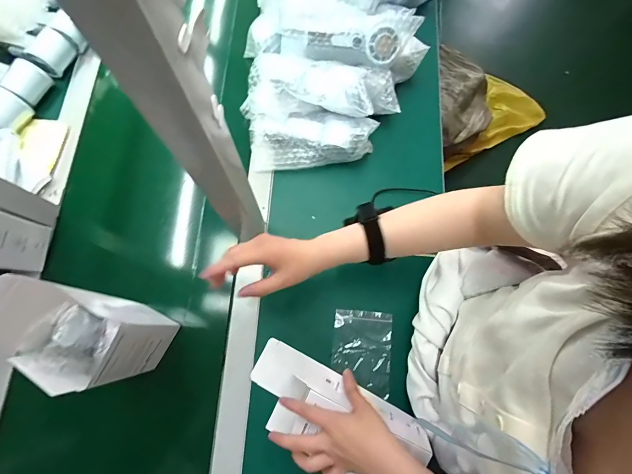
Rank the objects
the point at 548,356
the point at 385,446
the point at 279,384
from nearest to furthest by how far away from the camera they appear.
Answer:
the point at 548,356, the point at 385,446, the point at 279,384

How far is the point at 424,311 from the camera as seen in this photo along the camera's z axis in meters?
0.456

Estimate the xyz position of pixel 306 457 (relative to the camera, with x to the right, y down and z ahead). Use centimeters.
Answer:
(-1.1, 26.0, 39.6)

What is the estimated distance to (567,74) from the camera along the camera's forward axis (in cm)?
161.4

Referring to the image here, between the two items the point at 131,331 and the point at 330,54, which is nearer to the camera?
the point at 131,331

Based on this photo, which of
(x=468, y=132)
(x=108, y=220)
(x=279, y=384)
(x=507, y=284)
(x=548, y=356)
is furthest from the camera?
(x=468, y=132)

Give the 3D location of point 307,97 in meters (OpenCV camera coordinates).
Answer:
(-0.014, -0.215, 0.521)

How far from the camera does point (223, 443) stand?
0.500 metres

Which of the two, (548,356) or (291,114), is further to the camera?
(291,114)

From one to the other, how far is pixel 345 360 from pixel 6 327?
1.301 ft

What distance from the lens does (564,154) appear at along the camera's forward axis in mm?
246

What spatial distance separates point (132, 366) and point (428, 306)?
1.286ft

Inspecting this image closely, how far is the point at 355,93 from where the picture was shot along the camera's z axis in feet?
1.625

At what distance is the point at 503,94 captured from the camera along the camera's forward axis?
1.488m

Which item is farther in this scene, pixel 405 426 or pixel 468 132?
pixel 468 132

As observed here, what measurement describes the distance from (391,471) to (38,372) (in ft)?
1.185

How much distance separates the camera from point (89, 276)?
2.138ft

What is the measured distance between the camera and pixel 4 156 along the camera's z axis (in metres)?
0.539

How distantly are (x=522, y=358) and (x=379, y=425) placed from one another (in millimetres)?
200

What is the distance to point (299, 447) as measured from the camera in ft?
1.309

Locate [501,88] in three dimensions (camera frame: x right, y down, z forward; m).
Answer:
(0.827, -0.662, 1.499)

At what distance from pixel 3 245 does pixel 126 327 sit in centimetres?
23.6

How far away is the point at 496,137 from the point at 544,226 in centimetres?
134.4
